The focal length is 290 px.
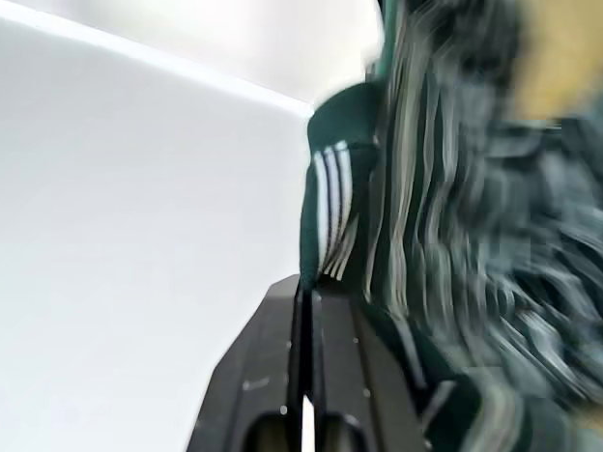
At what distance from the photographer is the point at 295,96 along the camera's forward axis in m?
0.953

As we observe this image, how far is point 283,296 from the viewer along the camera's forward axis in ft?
0.228

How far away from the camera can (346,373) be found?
2.05 inches

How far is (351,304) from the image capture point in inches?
2.62

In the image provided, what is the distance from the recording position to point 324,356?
5.5 centimetres

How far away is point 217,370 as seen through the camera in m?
0.055

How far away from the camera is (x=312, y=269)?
7.5cm

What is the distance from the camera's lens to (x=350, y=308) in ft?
0.215

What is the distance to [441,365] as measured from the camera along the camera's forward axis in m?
0.075
